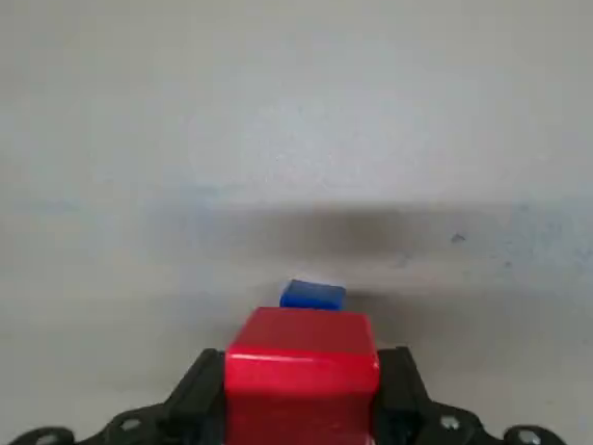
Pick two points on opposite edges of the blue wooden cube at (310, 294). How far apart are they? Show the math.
Physical size: about 3.4 cm
Edges: (283, 292), (345, 297)
Apparent size = sqrt((345 - 283)^2 + (297 - 292)^2) = 62 px
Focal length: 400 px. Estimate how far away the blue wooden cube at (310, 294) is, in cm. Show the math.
Depth = focal length * physical size / apparent size = 400 * 3.4 / 62 = 21.9 cm
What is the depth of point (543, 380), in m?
0.234
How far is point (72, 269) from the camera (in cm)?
23.6
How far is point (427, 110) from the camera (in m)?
0.219
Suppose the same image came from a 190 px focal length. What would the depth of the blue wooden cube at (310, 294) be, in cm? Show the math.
Depth = focal length * physical size / apparent size = 190 * 3.4 / 62 = 10.4 cm
